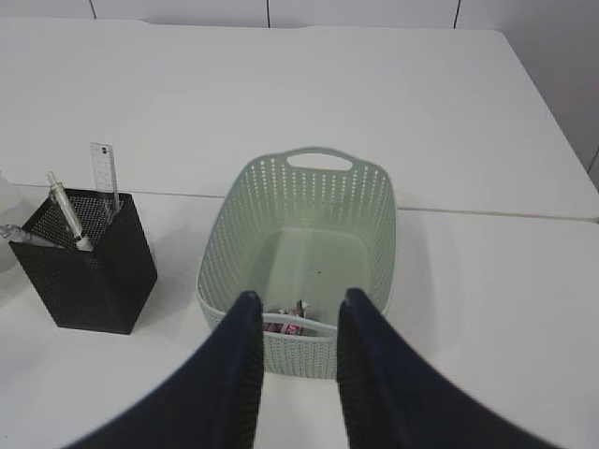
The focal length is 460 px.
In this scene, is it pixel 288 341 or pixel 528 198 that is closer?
pixel 288 341

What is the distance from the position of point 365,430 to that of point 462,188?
525mm

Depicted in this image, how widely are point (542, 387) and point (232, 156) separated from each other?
447 mm

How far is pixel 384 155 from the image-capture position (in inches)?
24.83

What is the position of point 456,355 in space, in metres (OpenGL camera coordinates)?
(0.133, -0.128, -0.396)

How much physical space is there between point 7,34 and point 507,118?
1.041 meters

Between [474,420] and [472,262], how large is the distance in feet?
1.444

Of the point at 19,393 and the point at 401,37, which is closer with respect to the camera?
the point at 19,393

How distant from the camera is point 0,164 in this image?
632mm

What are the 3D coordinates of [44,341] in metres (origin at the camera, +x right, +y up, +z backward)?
(-0.232, -0.122, -0.418)

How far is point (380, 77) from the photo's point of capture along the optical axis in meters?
0.816

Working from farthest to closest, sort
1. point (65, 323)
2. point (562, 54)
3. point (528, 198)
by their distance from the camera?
point (562, 54), point (528, 198), point (65, 323)

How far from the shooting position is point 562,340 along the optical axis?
406 mm

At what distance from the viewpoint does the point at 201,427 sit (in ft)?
0.209

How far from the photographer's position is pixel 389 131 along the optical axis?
678mm

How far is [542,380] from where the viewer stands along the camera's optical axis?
37.8cm

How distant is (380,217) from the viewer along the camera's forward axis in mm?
461
